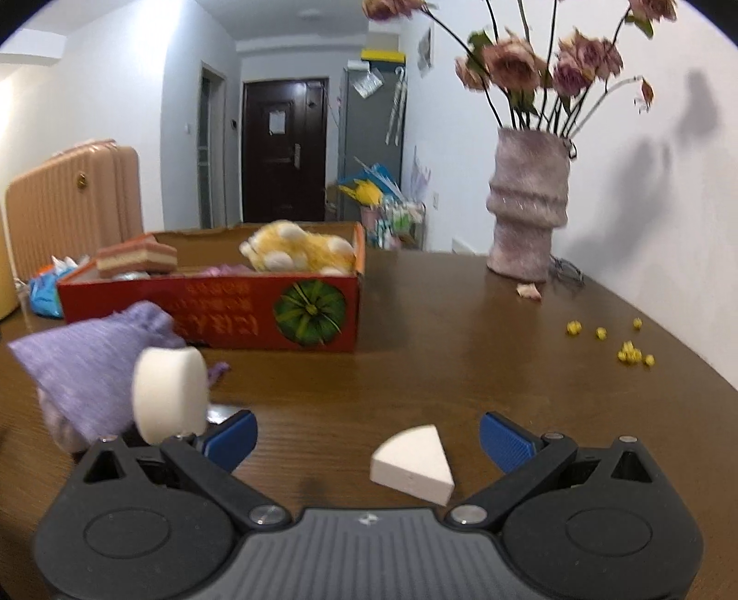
### depth from camera for the surface at <135, 324>
No need to be exact.
Maybe 223 mm.

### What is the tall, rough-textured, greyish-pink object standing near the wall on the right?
It is a vase holding flowers.

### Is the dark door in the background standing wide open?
No, the dark door in the background is closed.

### From the camera, how far is the surface at <528, 165>? No need to be exact.
Around 417 mm.

### Does the surface at <480, 338> sit beyond the 800 mm mark from the camera?
No.

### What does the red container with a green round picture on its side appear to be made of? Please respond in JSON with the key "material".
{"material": "cardboard"}

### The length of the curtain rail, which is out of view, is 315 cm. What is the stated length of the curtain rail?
315 cm

### Estimate how far from the lens the table seen at <461, 323> is. No need to be exact.
It's about 355 mm away.

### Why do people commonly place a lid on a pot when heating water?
A lid traps heat and steam, so the water boils sooner.

